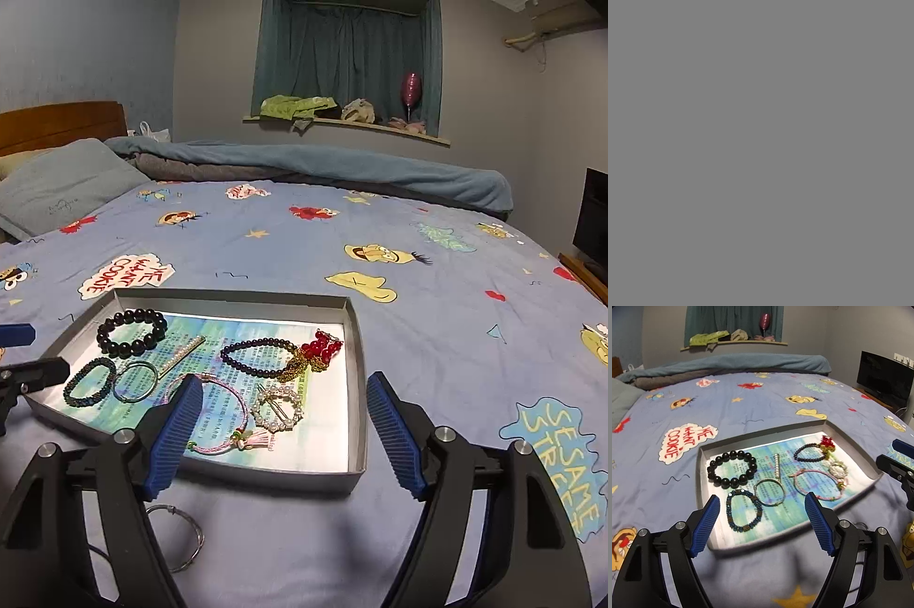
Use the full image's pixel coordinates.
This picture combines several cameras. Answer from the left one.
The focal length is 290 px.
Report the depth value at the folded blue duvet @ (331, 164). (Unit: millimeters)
Approx. 1023 mm.
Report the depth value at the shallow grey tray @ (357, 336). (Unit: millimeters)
Approx. 246 mm.
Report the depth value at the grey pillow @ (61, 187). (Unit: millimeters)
Approx. 645 mm.
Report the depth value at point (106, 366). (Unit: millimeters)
Approx. 235 mm.
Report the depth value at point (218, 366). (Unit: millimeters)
Approx. 253 mm.
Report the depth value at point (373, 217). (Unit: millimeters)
Approx. 708 mm.
